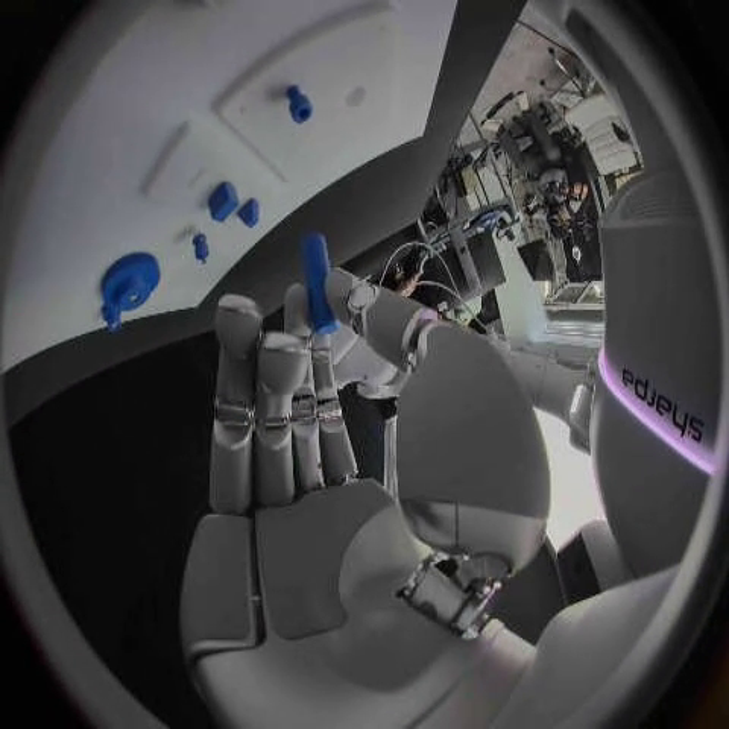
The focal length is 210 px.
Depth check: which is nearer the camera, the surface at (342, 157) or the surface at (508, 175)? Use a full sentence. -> Of the surface at (342, 157) and the surface at (508, 175), the lower depth value goes to the surface at (342, 157).
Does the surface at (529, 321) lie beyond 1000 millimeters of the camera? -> yes
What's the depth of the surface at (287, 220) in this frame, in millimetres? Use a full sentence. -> The surface at (287, 220) lies at roughly 239 millimeters from the camera.
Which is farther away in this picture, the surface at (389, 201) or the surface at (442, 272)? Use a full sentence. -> Of the two, the surface at (389, 201) and the surface at (442, 272), the farther is the surface at (442, 272).
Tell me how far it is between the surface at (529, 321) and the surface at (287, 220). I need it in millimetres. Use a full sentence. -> The vector from the surface at (529, 321) to the surface at (287, 220) has a length of 3605 millimeters.
